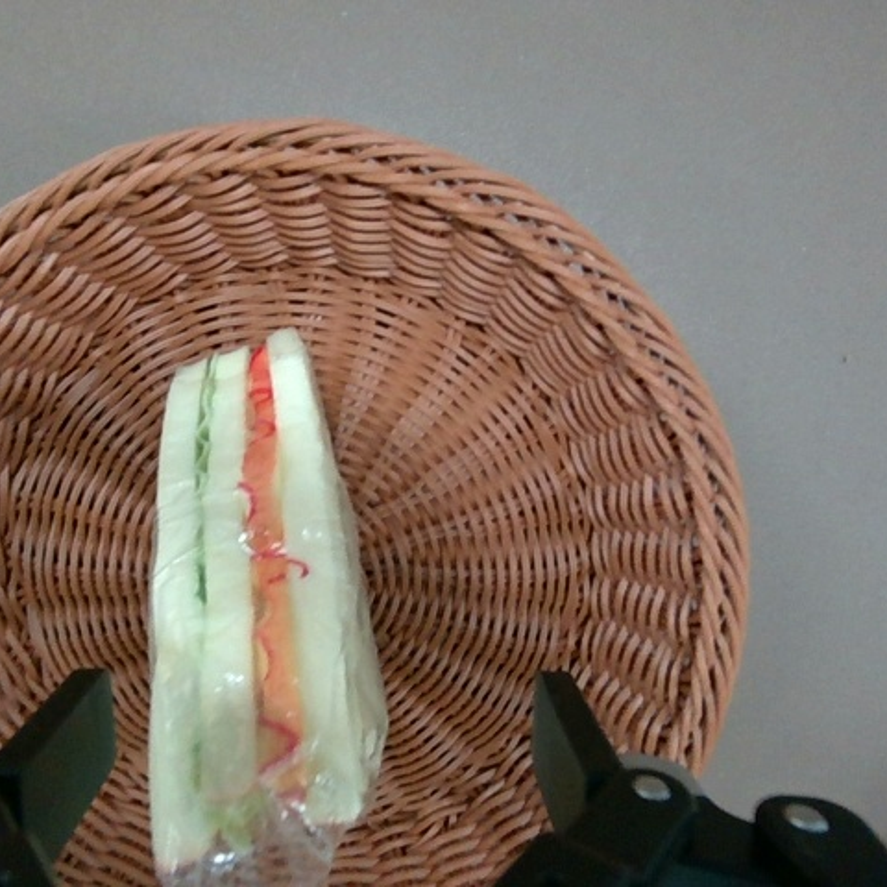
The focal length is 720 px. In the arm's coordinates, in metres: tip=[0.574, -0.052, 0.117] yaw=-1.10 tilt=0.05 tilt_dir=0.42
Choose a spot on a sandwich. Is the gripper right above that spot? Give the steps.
Sandwich: pixel (263, 610)
Going straight down, the gripper lands at: (331, 666)
Error right in the image ~ -0.016 m
Error up in the image ~ 0.012 m
Image right, in the arm's axes = (cos(yaw), sin(yaw)) = (cos(-1.10), sin(-1.10)) = (0.454, -0.891)
Image up, in the arm's axes = (-sin(yaw), cos(yaw)) = (0.891, 0.454)
Move = error right * image right + error up * image up = -0.016 * (0.454, -0.891) + 0.012 * (0.891, 0.454) = (0.003, 0.020) m
New position = tip + move = (0.574, -0.052) + (0.003, 0.020) = (0.577, -0.032) m
Length of the move = sqrt(0.003**2 + 0.020**2) = 0.02022 m
Lined up (within 0.02 m)? 0.02022 >= 0.02, so no
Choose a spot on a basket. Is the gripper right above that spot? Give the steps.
Basket: pixel (525, 370)
Going straight down, the gripper lands at: (331, 666)
Error right in the image ~ 0.066 m
Error up in the image ~ 0.070 m
Image right, in the arm's axes = (cos(yaw), sin(yaw)) = (cos(-1.10), sin(-1.10)) = (0.454, -0.891)
Image up, in the arm's axes = (-sin(yaw), cos(yaw)) = (0.891, 0.454)
Move = error right * image right + error up * image up = 0.066 * (0.454, -0.891) + 0.070 * (0.891, 0.454) = (0.092, -0.027) m
New position = tip + move = (0.574, -0.052) + (0.092, -0.027) = (0.666, -0.079) m
Length of the move = sqrt(0.092**2 + (-0.027)**2) = 0.096 m
Lined up (within 0.02 m)? 0.096 >= 0.02, so no
